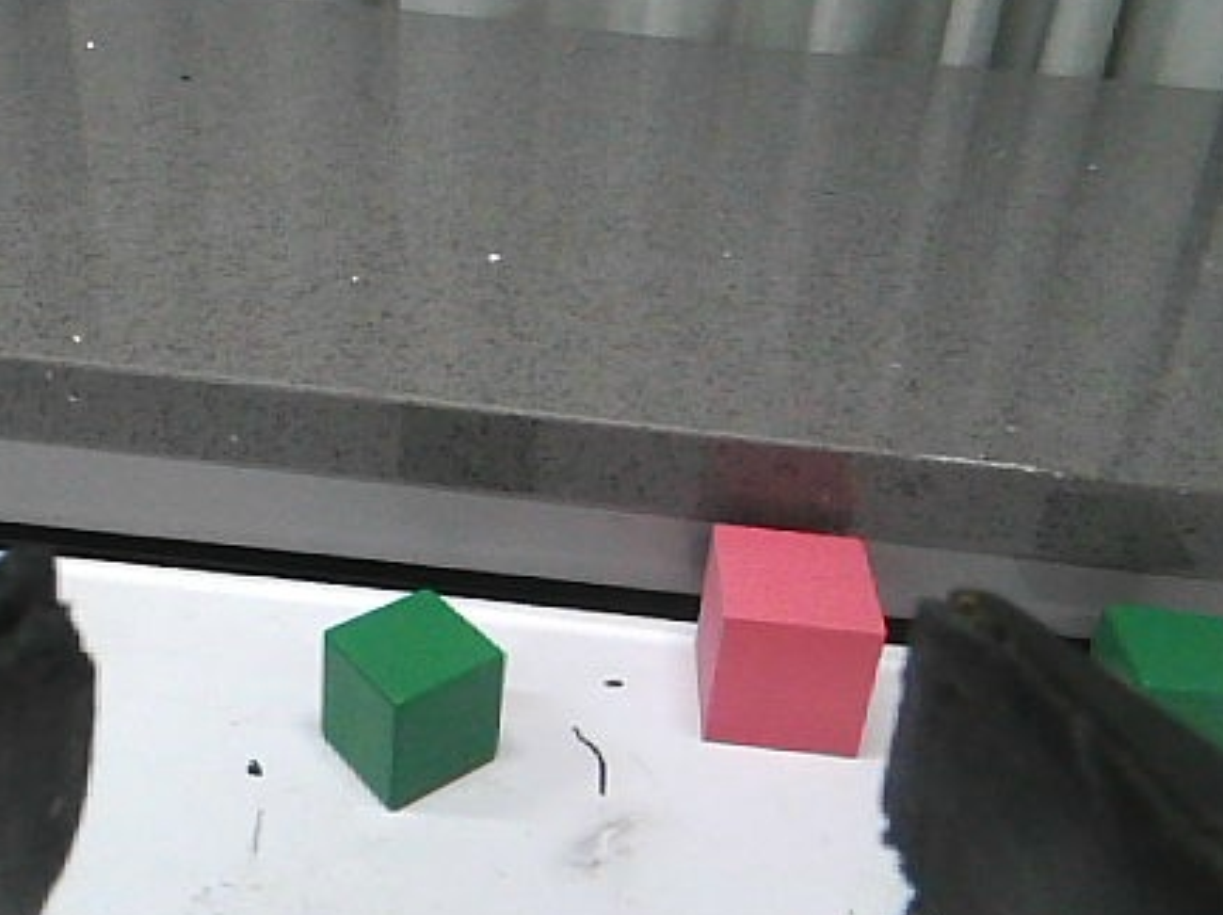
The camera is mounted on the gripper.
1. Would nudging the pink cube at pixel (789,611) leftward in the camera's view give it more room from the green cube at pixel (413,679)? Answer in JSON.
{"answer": "no"}
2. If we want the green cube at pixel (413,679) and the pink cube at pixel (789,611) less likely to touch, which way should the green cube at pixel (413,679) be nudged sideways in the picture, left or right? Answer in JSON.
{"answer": "left"}
